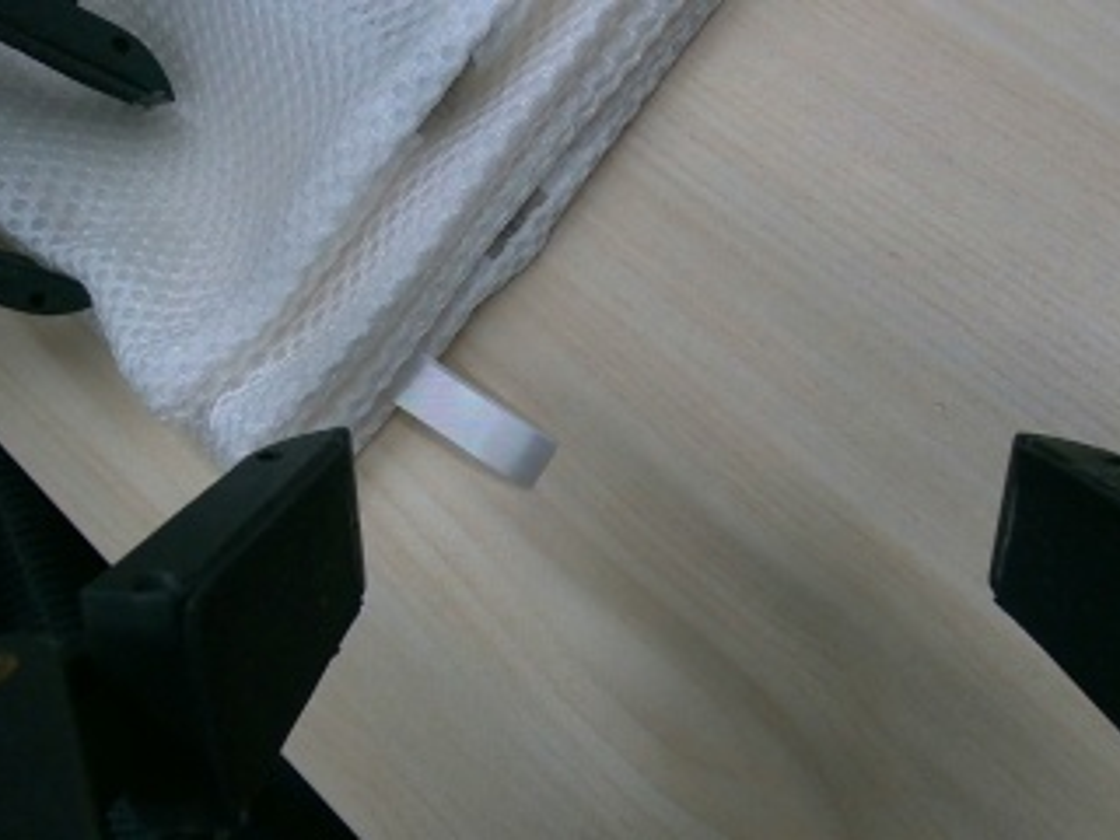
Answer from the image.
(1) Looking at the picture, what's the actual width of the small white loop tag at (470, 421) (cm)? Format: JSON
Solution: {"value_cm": 1.1}
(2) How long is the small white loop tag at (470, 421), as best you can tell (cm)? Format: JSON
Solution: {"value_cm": 3.2}
